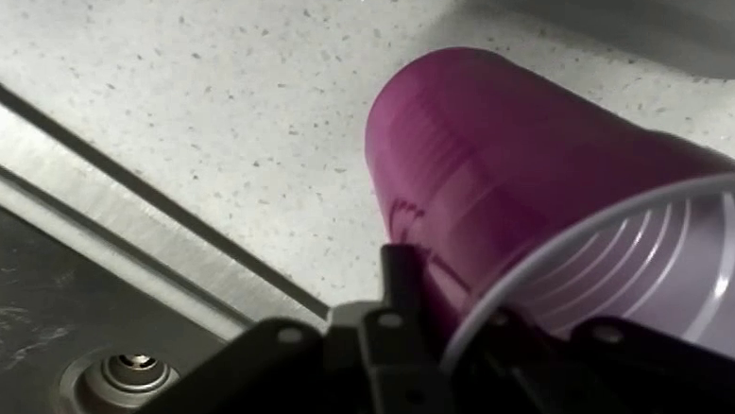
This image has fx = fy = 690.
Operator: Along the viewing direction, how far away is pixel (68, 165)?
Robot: 27.9 centimeters.
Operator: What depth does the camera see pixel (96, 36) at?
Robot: 25.7 centimeters.
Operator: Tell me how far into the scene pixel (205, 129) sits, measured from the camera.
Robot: 28.6 centimeters.
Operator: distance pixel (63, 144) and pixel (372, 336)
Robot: 20.6 centimeters.
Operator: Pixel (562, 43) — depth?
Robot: 30.0 centimeters.
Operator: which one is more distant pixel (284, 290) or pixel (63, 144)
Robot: Pixel (284, 290).
